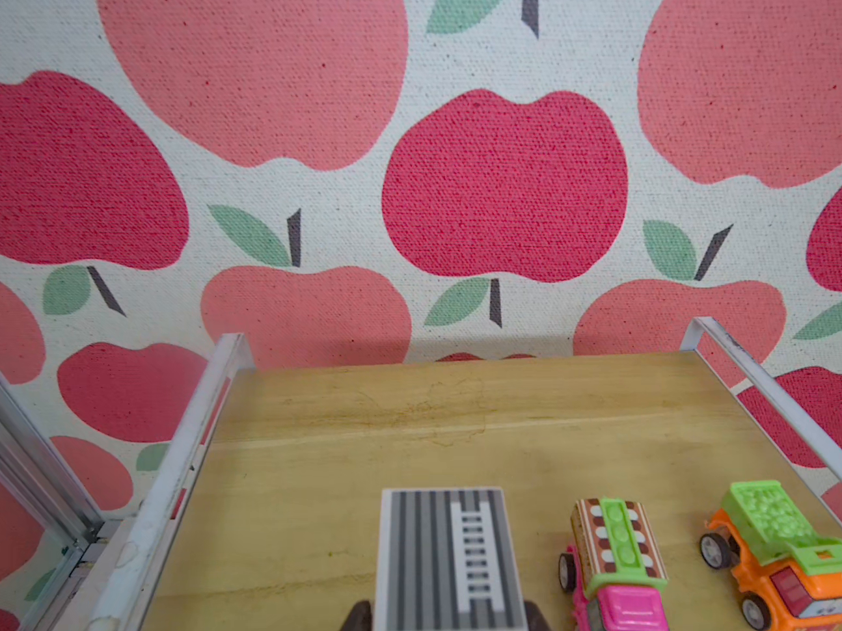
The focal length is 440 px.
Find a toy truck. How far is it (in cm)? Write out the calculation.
Location: (789, 565)
Opposite edges: (741, 608), (812, 527)
Apparent size = √((812 − 741)² + (608 − 527)²) = 108 px
Physical size ≈ 3.8 cm
Depth = focal length × physical size / apparent size = 440 × 3.8 / 108 = 15.5 cm
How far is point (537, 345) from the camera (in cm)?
41.3
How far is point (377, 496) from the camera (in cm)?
19.9
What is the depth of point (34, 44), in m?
0.276
